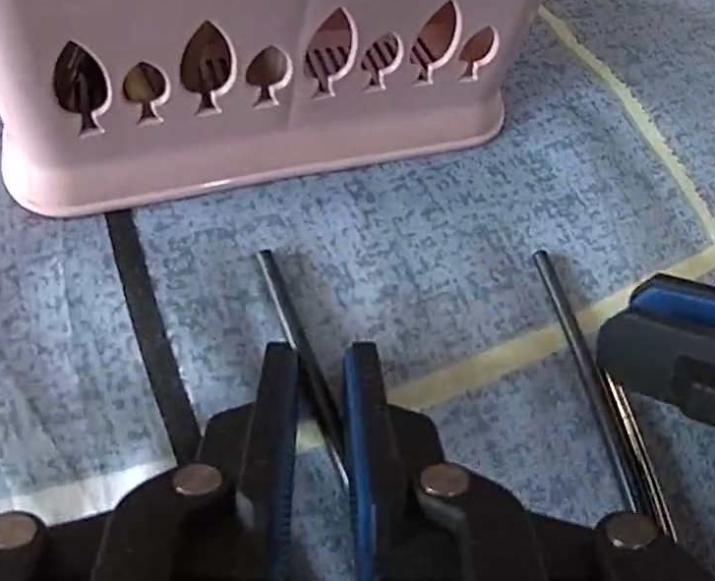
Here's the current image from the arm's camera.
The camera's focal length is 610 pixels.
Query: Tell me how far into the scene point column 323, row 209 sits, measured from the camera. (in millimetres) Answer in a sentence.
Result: Looking through the camera, point column 323, row 209 is about 150 millimetres away.
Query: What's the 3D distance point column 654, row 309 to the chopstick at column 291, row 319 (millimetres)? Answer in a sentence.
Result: distance from point column 654, row 309 to the chopstick at column 291, row 319 is roughly 86 millimetres
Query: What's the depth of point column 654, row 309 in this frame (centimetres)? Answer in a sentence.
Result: In camera coordinates, point column 654, row 309 has a depth of 13.3 centimetres.
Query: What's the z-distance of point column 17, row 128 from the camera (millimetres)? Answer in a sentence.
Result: The estimated depth of point column 17, row 128 from the camera is 117 millimetres.
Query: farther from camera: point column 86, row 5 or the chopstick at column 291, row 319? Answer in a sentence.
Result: Comparing point column 86, row 5 with the chopstick at column 291, row 319, the object at greater depth is the chopstick at column 291, row 319.
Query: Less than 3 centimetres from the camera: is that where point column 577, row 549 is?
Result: no
